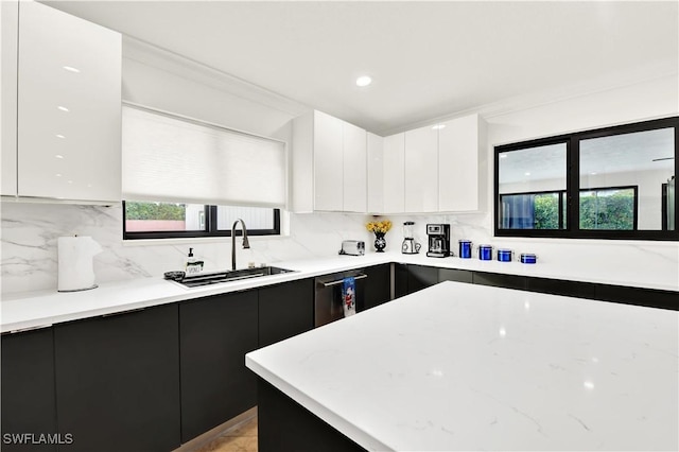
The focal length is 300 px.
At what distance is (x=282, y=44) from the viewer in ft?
6.57

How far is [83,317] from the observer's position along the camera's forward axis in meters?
1.36

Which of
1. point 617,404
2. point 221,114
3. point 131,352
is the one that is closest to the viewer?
point 617,404

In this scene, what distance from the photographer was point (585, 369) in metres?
0.70

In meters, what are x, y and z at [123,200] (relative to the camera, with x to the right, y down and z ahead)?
(-1.42, -0.17, 1.99)

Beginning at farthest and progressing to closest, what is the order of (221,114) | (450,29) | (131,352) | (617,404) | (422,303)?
(221,114)
(450,29)
(131,352)
(422,303)
(617,404)

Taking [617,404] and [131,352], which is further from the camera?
[131,352]

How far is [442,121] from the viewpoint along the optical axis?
3.31 meters

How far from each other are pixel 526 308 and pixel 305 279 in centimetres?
151

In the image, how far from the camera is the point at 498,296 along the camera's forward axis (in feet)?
4.46

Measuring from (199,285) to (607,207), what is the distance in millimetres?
3312

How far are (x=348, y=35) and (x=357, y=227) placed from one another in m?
2.23

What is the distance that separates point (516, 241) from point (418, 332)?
2517mm

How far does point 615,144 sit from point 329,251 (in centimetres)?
283

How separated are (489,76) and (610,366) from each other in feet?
7.89

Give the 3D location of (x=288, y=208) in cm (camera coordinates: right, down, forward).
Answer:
(-50, -17, 296)

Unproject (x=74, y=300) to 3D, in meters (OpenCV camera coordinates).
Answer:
(-1.31, 0.37, 1.50)

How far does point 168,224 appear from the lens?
2311 mm

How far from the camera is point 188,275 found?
2.16 meters

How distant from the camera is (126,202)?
2.09 meters

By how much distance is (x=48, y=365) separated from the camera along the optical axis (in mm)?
1286

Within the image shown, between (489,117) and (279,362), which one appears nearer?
(279,362)

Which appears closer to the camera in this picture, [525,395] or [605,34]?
[525,395]
